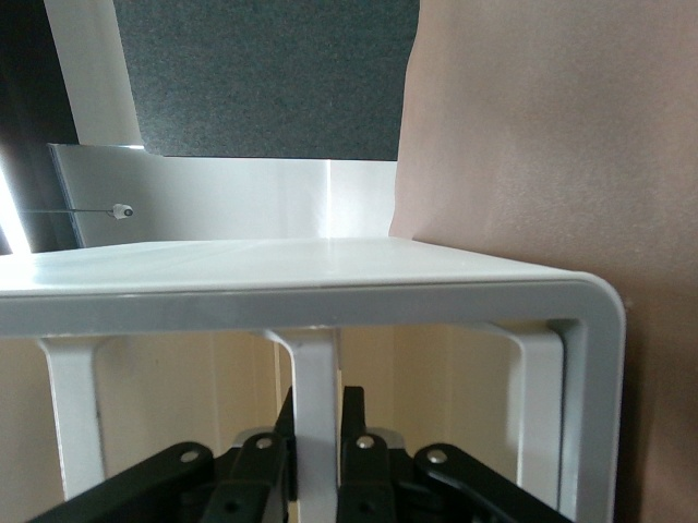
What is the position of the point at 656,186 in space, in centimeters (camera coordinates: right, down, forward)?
(8.4, -2.2, 11.6)

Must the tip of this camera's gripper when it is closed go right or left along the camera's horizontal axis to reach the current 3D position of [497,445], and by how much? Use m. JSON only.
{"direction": "right", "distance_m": 0.061}

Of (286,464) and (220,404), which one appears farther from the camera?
(220,404)

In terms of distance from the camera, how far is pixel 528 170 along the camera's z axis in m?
0.19

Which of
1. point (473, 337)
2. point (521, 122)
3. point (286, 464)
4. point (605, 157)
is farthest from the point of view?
point (521, 122)

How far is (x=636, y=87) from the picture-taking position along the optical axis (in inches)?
4.85

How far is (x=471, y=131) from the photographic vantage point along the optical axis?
267 mm

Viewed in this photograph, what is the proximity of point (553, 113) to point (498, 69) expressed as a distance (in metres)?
0.07

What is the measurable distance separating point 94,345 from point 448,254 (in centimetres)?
14.7

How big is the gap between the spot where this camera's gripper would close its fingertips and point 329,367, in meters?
0.06

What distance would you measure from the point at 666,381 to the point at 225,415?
7.38 inches

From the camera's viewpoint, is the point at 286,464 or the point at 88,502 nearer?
the point at 88,502

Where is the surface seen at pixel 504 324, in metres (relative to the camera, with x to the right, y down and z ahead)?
(0.044, 0.017, 0.122)

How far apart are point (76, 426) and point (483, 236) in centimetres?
20.9

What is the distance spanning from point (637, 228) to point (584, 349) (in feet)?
0.13

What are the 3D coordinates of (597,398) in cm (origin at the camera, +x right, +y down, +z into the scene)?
(6.9, 3.7, 11.9)

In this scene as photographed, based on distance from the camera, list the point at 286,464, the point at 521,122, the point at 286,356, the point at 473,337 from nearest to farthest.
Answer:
the point at 286,464 < the point at 473,337 < the point at 521,122 < the point at 286,356

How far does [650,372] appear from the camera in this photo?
0.382ft

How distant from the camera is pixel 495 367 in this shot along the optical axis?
0.15 meters

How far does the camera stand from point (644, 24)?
0.12 m

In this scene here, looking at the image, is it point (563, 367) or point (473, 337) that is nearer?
point (563, 367)

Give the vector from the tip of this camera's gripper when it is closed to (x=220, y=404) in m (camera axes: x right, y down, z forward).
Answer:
(-0.056, 0.008, 0.048)

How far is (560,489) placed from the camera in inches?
4.94

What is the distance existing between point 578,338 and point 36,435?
216 mm

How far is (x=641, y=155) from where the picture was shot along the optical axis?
121 mm

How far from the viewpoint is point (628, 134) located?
0.13 m

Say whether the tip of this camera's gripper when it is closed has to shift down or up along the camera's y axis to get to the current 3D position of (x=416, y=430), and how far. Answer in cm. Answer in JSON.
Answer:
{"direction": "down", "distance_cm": 4.0}
